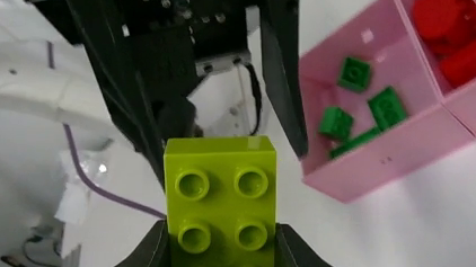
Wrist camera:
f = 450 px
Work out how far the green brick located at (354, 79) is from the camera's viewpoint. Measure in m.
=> 0.514
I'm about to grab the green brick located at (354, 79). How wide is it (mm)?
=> 34
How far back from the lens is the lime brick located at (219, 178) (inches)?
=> 4.9
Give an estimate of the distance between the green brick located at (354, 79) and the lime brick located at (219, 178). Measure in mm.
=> 428
